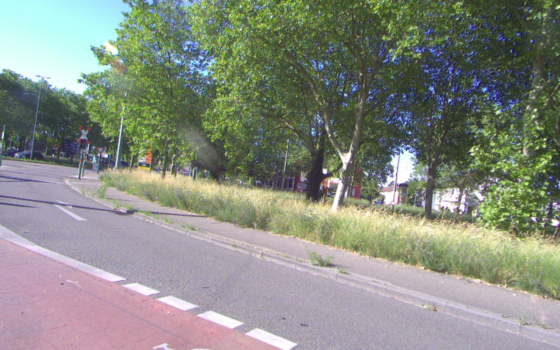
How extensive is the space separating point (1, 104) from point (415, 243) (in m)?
82.8

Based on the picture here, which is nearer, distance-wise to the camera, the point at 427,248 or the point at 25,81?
the point at 427,248

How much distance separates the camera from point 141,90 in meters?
26.1

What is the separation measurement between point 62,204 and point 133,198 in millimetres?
5090

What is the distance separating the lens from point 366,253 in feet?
29.7

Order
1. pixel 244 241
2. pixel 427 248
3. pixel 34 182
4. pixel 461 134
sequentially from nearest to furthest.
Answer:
pixel 427 248, pixel 244 241, pixel 34 182, pixel 461 134

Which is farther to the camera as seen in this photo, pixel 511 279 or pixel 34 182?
pixel 34 182

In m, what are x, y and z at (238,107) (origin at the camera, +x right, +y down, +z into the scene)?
(-1.99, -3.06, 17.12)

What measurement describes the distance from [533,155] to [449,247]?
5.84m

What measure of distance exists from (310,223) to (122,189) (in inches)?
541

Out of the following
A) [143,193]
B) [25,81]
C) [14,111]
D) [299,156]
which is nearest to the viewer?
[143,193]

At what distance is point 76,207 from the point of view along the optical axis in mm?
12762

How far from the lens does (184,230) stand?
10.3m

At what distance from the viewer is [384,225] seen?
1093 cm

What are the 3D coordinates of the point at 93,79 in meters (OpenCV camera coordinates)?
(-11.66, -5.72, 22.43)

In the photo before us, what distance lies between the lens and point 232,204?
39.5ft

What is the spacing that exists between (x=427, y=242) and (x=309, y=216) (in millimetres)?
3478

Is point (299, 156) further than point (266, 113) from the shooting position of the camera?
Yes

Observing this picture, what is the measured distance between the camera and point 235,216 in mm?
12580

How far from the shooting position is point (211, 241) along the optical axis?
9.38 meters

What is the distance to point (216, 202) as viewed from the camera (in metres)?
13.9

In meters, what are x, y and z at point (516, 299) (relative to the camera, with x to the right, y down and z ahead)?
(4.34, 2.19, 6.46)

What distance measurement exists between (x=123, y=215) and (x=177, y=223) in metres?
2.58
